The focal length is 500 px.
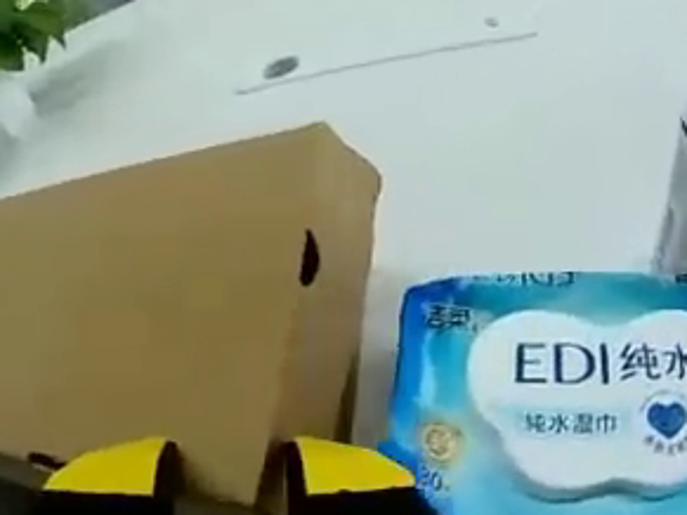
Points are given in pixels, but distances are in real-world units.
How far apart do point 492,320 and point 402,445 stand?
0.200 ft

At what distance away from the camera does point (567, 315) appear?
179 mm

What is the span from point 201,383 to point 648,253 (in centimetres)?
22.2

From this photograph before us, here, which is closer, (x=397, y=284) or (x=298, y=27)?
(x=397, y=284)

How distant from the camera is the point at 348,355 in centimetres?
16.0

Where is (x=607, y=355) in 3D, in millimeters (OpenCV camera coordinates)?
(98, 36, 161)

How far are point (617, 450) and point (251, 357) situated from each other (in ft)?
0.397

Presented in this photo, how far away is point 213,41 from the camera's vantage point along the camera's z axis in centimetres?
57.6

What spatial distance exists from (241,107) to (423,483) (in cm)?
37.1

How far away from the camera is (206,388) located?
0.127 m

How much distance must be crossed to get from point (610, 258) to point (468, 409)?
127mm

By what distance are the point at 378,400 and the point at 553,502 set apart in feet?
0.324

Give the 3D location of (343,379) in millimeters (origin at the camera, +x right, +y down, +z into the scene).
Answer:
(1, 38, 155)

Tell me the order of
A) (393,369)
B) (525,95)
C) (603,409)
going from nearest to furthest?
(603,409) < (393,369) < (525,95)

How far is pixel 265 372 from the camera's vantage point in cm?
12.7

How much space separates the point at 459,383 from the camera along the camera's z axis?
16.9 centimetres

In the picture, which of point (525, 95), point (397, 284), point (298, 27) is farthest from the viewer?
point (298, 27)

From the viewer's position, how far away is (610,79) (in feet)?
1.047

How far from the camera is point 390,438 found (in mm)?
154

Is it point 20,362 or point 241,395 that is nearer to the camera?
point 241,395

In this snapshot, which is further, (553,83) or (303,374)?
(553,83)

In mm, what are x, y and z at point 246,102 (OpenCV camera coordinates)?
(-85, -141, 433)

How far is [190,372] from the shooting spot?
0.131 m
